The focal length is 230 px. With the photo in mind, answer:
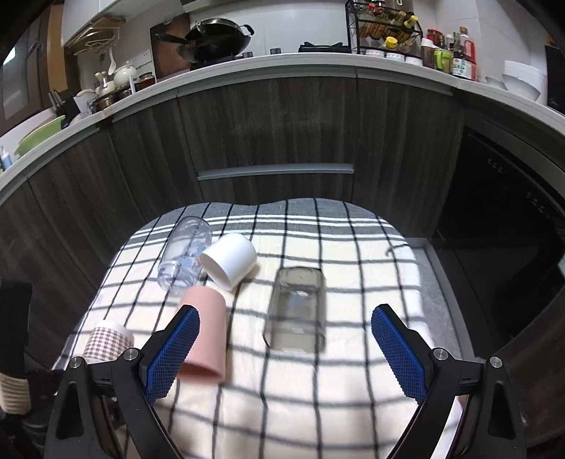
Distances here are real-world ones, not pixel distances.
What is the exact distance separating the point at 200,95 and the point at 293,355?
776 millimetres

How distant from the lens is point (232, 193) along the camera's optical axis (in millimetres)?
866

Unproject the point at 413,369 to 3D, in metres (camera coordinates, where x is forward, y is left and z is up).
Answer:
(0.062, -0.050, -0.052)

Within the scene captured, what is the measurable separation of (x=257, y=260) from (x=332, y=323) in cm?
16.0

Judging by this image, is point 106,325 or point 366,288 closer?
point 106,325

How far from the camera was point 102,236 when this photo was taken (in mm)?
709

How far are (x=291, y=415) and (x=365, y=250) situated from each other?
27.4 centimetres

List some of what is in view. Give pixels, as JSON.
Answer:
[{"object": "smoky clear cup", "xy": [296, 308]}]

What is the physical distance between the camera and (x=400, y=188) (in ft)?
2.563

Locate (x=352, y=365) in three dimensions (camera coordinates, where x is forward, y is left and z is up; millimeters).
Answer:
(215, -81, -155)

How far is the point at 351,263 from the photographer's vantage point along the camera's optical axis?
1.116ft

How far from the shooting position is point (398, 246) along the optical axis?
0.355 m

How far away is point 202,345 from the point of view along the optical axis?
0.623 feet

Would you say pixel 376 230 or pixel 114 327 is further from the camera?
pixel 376 230

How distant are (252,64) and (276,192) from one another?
1.565 ft

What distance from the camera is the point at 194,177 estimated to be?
837 mm

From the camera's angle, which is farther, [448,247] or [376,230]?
[448,247]

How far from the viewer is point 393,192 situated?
0.798 m
